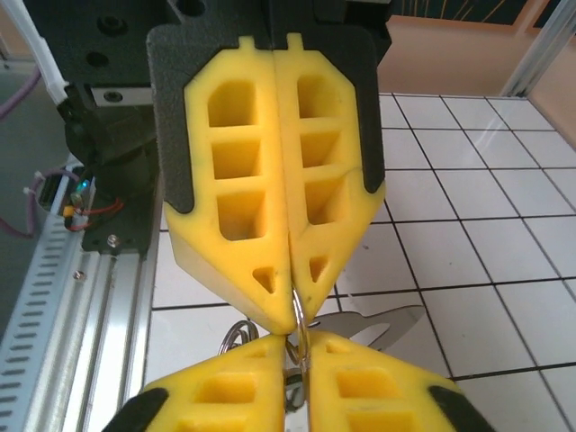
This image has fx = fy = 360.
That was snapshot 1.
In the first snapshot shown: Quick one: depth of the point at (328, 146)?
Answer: Approximately 8.7 cm
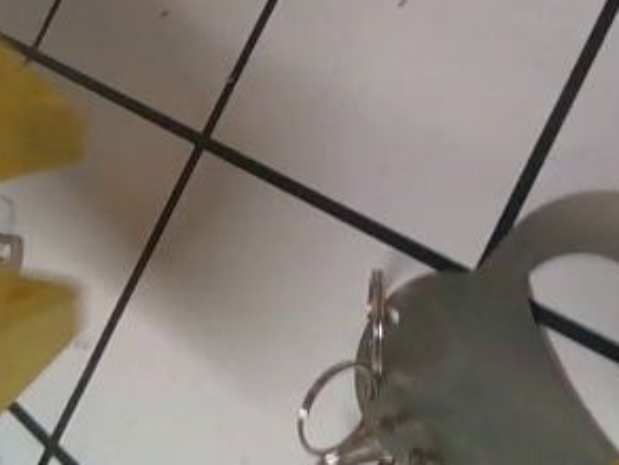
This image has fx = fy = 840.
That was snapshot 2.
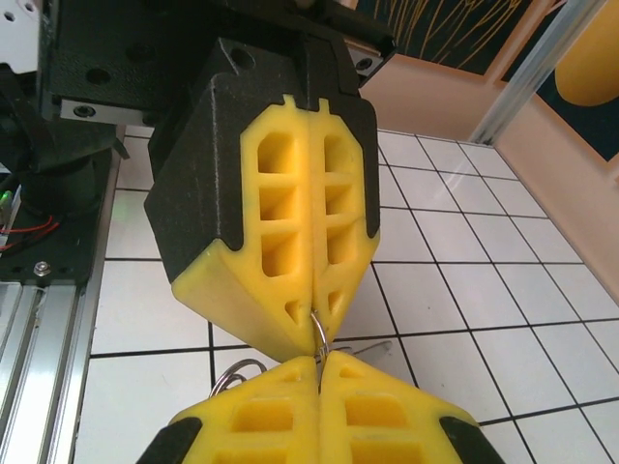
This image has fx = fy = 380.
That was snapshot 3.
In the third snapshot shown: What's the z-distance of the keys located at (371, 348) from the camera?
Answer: Approximately 39.8 cm
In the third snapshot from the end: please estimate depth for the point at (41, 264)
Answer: Approximately 37.8 cm
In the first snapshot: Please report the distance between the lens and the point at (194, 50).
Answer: Approximately 7.5 cm
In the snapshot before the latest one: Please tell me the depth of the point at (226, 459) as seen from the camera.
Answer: Approximately 21.8 cm
